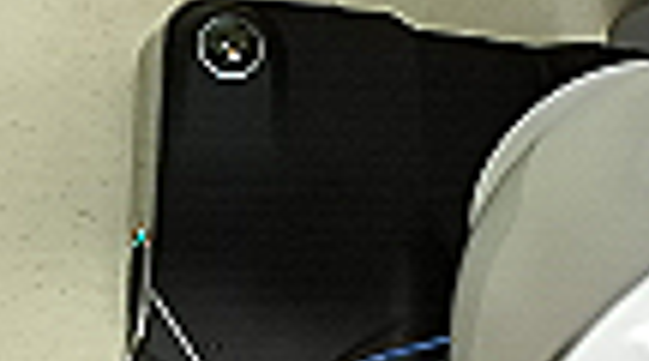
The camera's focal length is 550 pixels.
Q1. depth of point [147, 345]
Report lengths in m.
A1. 0.411 metres.

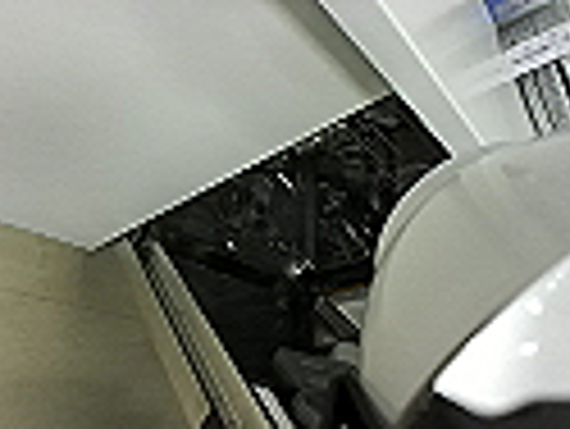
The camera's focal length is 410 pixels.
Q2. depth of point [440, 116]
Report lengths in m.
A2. 0.429 metres.

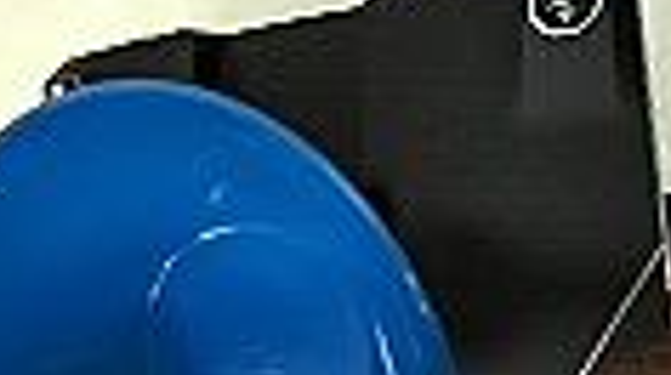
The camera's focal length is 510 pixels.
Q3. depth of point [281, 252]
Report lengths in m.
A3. 0.170 metres.

